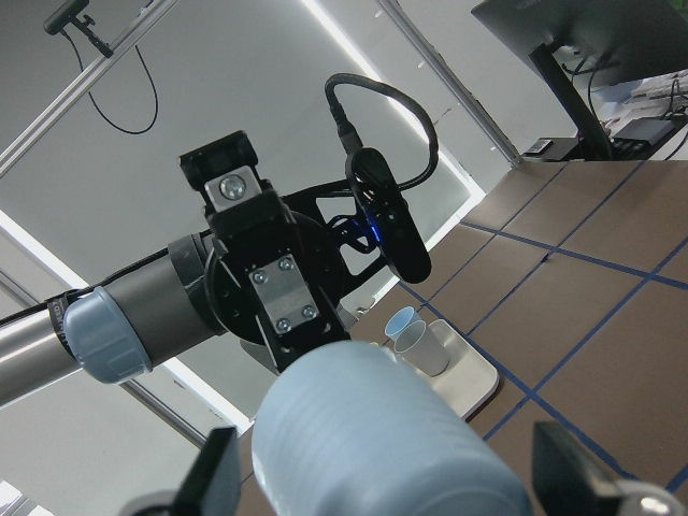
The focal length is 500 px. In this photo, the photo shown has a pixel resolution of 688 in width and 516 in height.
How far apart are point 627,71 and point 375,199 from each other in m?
0.956

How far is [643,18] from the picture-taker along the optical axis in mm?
852

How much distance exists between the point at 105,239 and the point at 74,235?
0.124 meters

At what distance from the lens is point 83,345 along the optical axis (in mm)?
370

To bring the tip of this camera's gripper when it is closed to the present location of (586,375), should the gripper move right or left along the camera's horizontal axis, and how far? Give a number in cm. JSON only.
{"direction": "right", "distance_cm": 30.9}

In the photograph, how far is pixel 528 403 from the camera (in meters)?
0.707

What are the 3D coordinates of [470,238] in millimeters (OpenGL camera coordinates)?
(315, 51, -1270)

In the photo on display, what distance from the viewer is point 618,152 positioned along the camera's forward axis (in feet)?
3.732

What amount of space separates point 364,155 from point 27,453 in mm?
2804

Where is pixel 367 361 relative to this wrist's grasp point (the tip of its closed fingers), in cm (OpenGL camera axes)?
(-0.5, 2.2, -1.0)

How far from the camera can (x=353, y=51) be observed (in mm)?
2128

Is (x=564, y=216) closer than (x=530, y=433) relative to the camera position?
No

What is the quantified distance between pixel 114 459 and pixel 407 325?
2175 millimetres

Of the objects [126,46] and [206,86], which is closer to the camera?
[126,46]

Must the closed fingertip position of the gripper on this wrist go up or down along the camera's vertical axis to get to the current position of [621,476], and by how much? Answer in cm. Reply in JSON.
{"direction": "down", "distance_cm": 17.5}

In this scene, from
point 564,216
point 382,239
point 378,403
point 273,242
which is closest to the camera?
point 378,403

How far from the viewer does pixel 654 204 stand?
828 millimetres

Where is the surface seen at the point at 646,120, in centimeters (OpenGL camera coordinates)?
(69.8, 31.9, -115.8)

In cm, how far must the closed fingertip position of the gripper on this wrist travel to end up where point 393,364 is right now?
2.5

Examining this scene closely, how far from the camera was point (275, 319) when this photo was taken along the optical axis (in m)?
0.230

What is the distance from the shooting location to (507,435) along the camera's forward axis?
27.13 inches

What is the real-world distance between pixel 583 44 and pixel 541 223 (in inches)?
14.85

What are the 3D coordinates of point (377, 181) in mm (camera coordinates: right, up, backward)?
(19, 46, -302)

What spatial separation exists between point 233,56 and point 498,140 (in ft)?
4.010

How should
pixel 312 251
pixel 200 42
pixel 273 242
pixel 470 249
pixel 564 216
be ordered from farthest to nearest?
pixel 200 42 → pixel 470 249 → pixel 564 216 → pixel 312 251 → pixel 273 242

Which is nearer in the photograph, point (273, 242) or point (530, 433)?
point (273, 242)

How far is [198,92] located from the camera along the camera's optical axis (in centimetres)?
205.9
